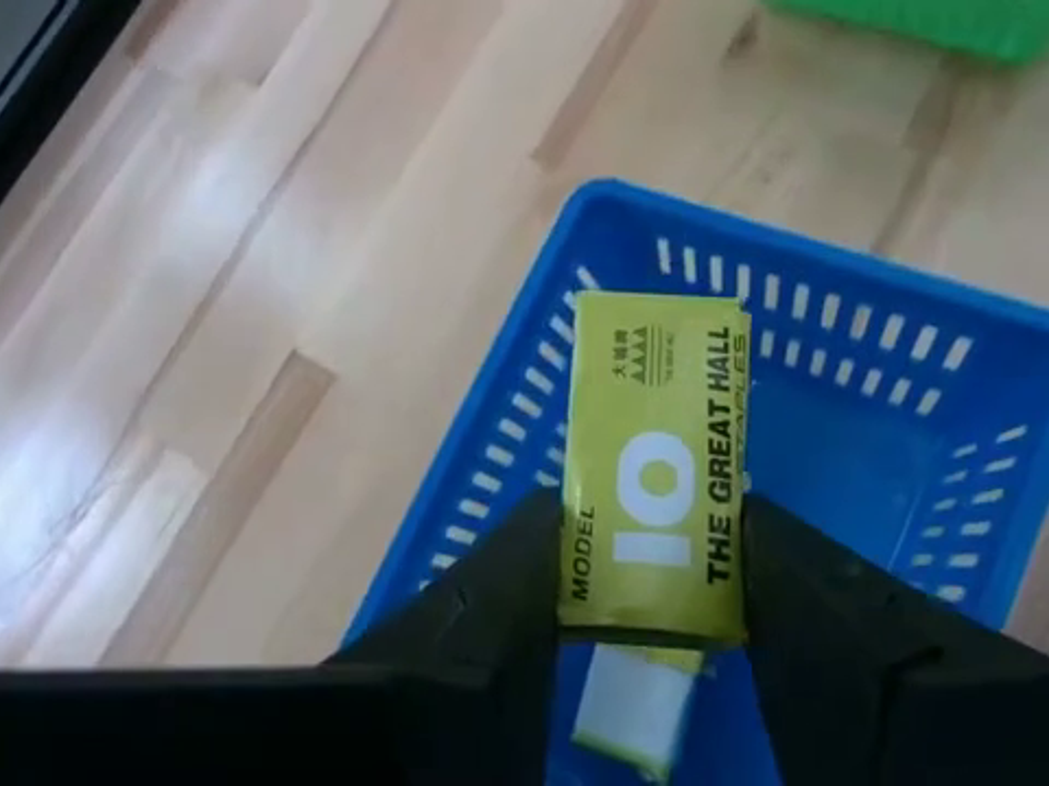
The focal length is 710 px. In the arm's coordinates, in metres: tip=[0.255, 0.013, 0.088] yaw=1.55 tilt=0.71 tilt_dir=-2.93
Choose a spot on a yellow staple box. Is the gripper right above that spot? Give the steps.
Yellow staple box: at (658, 470)
Spot straight below the gripper: (648, 522)
Gap right in the picture ≈ 0.004 m
Gap up in the picture ≈ 0.004 m
Picture right, in the arm's axes = (cos(yaw), sin(yaw)) = (cos(1.55), sin(1.55)) = (0.021, 1.000)
Picture up, in the arm's axes = (-sin(yaw), cos(yaw)) = (-1.000, 0.021)
Move = gap right * picture right + gap up * picture up = 0.004 * (0.021, 1.000) + 0.004 * (-1.000, 0.021) = (-0.004, 0.004) m
New position = tip + move = (0.255, 0.013) + (-0.004, 0.004) = (0.251, 0.017) m
Length of the move = sqrt((-0.004)^2 + 0.004^2) = 0.006 m
Lined up (within 0.02 m)? 0.006 < 0.02, so yes
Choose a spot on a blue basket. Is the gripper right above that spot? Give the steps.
Blue basket: at (971, 437)
Spot straight below the gripper: (648, 522)
Gap right in the picture ≈ 0.079 m
Gap up in the picture ≈ 0.036 m
Picture right, in the arm's axes = (cos(yaw), sin(yaw)) = (cos(1.55), sin(1.55)) = (0.021, 1.000)
Picture up, in the arm's axes = (-sin(yaw), cos(yaw)) = (-1.000, 0.021)
Move = gap right * picture right + gap up * picture up = 0.079 * (0.021, 1.000) + 0.036 * (-1.000, 0.021) = (-0.034, 0.080) m
New position = tip + move = (0.255, 0.013) + (-0.034, 0.080) = (0.221, 0.093) m
Length of the move = sqrt((-0.034)^2 + 0.080^2) = 0.087 m
Lined up (within 0.02 m)? 0.087 >= 0.02, so no
